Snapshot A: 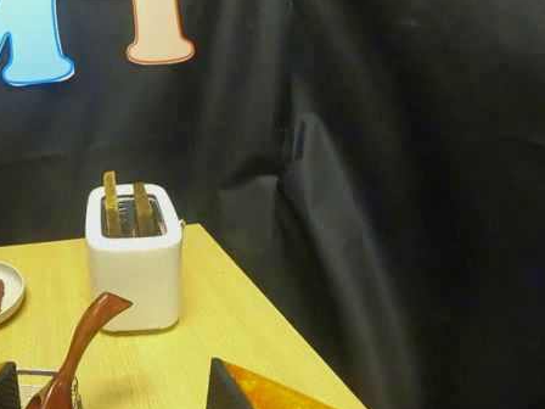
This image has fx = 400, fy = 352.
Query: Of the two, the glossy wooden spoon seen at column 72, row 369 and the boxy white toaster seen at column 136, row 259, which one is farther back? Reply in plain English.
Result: The farther one is the boxy white toaster.
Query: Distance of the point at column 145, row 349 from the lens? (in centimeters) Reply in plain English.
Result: The camera is 45.5 cm from the point at column 145, row 349.
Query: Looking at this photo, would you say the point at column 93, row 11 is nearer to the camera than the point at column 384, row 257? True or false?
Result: True.
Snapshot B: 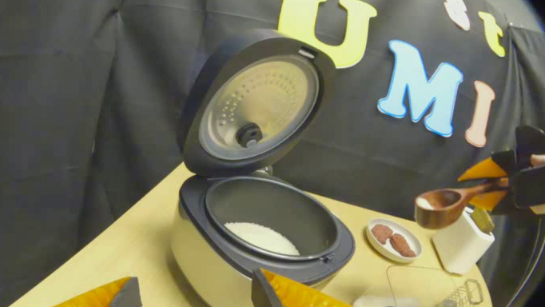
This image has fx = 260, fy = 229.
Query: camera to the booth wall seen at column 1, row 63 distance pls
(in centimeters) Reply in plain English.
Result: It's about 30.3 cm away.
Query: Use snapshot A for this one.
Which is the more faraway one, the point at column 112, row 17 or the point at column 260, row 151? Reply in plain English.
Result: The point at column 260, row 151 lies farther out.
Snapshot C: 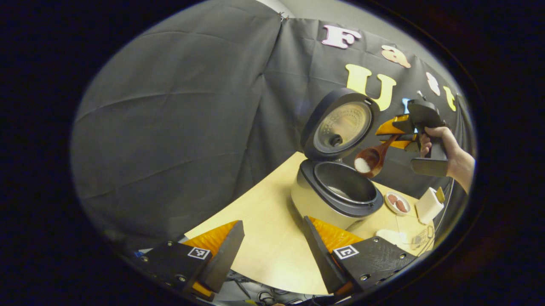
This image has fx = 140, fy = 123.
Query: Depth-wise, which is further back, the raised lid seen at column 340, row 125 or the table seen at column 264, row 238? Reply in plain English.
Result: The raised lid is deeper.
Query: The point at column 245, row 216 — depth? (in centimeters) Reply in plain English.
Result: 34.2 cm.
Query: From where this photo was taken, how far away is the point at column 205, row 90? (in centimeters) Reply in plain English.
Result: Estimated at 52.4 cm.
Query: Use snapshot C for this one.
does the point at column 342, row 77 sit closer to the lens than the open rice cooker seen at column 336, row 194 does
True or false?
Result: False.
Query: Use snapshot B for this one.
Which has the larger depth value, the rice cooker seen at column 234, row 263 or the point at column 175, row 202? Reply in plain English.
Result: The point at column 175, row 202 is more distant.
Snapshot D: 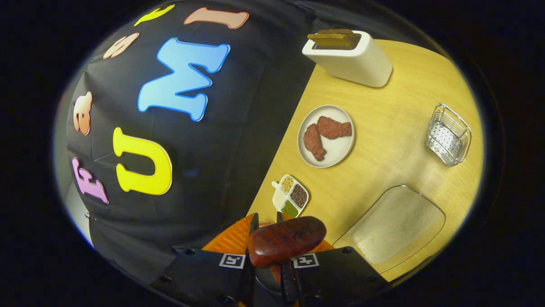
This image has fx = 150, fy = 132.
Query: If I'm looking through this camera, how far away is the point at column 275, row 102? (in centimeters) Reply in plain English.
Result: Roughly 57.9 cm from the viewpoint.
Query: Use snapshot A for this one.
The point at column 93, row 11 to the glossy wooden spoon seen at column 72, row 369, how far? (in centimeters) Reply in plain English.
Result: Estimated: 76.7 cm.
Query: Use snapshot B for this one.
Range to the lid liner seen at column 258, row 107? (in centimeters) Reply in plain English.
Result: Close to 39.6 cm.
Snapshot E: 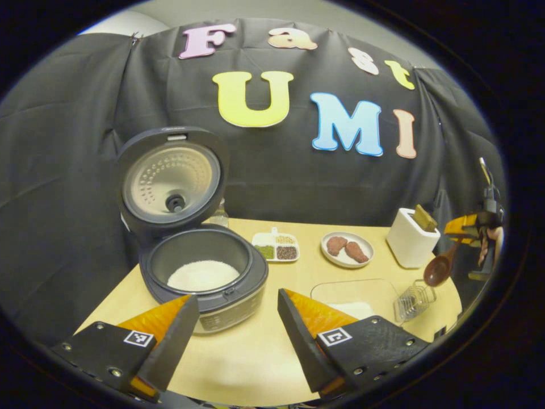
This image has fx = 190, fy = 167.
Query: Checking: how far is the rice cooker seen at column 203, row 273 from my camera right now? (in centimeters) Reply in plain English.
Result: About 39.8 cm.
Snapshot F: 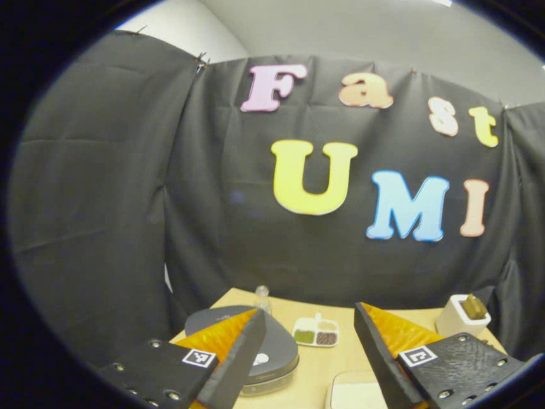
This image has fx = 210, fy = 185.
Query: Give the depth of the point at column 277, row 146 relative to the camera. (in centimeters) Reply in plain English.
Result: The depth is 84.3 cm.
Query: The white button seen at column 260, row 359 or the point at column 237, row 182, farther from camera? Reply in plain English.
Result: It would be the point at column 237, row 182.
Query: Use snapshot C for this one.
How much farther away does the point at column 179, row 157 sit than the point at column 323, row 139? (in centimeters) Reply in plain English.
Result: 16.7 cm, approximately.
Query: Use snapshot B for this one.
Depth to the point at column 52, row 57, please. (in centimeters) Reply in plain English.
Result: About 45.5 cm.
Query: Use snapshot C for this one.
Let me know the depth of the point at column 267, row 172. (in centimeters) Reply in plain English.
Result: It's about 107.7 cm away.
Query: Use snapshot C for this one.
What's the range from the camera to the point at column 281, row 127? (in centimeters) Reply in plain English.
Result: About 89.8 cm from the camera.
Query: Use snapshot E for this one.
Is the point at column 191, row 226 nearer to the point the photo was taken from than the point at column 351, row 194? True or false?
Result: True.
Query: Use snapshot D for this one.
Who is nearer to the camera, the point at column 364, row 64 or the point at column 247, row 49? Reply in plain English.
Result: Looks like the point at column 364, row 64.
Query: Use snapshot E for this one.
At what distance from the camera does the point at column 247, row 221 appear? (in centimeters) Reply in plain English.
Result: Approximately 83.4 cm.
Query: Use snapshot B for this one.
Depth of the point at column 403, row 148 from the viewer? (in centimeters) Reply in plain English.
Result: Around 90.6 cm.
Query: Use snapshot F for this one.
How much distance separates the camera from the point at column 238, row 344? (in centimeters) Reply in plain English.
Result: 8.7 cm, roughly.
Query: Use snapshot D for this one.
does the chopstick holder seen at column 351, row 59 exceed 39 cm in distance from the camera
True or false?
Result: False.
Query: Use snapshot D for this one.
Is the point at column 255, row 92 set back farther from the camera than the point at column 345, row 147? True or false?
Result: True.
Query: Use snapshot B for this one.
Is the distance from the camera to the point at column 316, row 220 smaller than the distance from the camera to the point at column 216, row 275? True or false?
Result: False.
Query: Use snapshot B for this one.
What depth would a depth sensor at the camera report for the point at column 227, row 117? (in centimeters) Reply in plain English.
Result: Its depth is about 36.8 cm.
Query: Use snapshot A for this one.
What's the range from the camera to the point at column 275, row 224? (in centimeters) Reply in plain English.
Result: Around 99.3 cm.
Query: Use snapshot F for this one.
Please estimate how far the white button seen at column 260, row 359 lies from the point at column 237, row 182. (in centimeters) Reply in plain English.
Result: I get 76.0 cm.
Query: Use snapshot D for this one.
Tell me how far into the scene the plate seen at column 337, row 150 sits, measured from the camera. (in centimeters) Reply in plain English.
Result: Around 38.3 cm.
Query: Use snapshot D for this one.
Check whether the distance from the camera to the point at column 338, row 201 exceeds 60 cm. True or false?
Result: False.
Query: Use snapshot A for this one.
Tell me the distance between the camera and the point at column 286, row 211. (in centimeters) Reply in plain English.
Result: Close to 98.0 cm.
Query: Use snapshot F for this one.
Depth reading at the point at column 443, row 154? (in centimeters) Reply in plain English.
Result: The depth is 66.4 cm.
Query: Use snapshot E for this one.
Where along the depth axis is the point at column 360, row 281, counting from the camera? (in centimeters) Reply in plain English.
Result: It's about 48.9 cm away.
